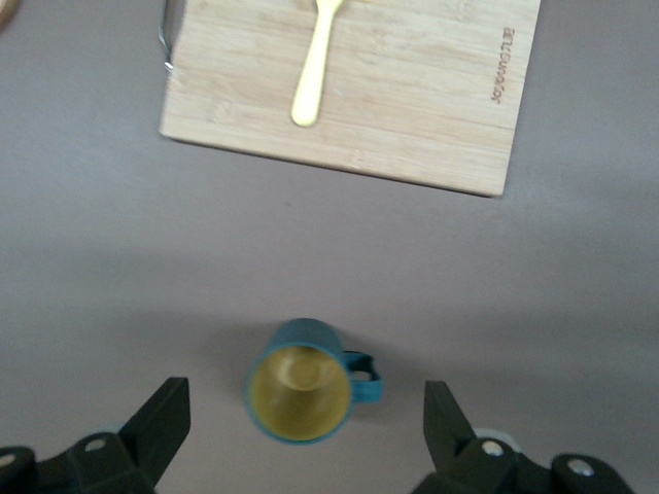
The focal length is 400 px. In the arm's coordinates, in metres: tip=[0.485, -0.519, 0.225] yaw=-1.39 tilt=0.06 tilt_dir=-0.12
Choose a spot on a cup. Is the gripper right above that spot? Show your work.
Cup: pixel (296, 412)
Spot straight below the gripper: (318, 307)
Gap right in the picture ~ -0.020 m
Gap up in the picture ~ -0.080 m
Picture right, in the arm's axes = (cos(yaw), sin(yaw)) = (cos(-1.39), sin(-1.39)) = (0.180, -0.984)
Picture up, in the arm's axes = (-sin(yaw), cos(yaw)) = (0.984, 0.180)
Move = gap right * picture right + gap up * picture up = -0.020 * (0.180, -0.984) + (-0.080) * (0.984, 0.180) = (-0.082, 0.005) m
Goal = tip + move = (0.485, -0.519) + (-0.082, 0.005) = (0.403, -0.514) m
Length of the move = sqrt((-0.082)**2 + 0.005**2) = 0.082 m
Lined up (within 0.02 m)? 0.082 >= 0.02, so no
